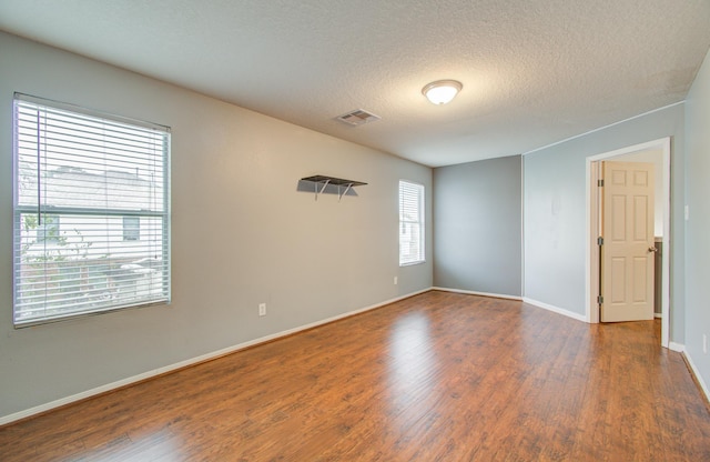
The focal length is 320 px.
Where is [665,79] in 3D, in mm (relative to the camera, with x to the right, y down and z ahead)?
(2586, -1263, 2629)

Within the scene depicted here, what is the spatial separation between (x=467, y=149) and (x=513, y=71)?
97.9 inches

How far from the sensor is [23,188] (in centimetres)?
206

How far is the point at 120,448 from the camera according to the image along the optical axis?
1.78m

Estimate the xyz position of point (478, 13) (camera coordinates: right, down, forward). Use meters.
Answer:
(0.72, -1.26, 1.83)

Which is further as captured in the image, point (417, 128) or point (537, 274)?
point (537, 274)

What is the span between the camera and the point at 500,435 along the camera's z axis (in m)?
1.84

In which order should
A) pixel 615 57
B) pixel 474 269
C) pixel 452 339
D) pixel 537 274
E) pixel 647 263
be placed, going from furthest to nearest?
1. pixel 474 269
2. pixel 537 274
3. pixel 647 263
4. pixel 452 339
5. pixel 615 57

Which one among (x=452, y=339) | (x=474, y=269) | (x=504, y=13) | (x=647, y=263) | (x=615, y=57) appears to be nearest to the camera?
(x=504, y=13)

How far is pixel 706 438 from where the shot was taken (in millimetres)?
1825

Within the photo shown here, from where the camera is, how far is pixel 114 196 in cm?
243

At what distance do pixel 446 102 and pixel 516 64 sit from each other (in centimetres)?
68

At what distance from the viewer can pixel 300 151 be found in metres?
3.77

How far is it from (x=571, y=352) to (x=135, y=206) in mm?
4173

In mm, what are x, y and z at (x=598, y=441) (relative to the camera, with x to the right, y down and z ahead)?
(1382, 1193, 1789)

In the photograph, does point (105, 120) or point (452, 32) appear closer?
point (452, 32)

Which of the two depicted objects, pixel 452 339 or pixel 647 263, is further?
pixel 647 263

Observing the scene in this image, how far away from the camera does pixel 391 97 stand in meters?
2.97

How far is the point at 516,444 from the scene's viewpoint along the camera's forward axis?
1.77 m

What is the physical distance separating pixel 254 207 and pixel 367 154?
6.91 ft

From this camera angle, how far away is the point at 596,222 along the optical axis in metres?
4.06

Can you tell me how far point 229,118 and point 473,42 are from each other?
7.42ft

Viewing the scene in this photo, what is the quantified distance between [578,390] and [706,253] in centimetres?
136
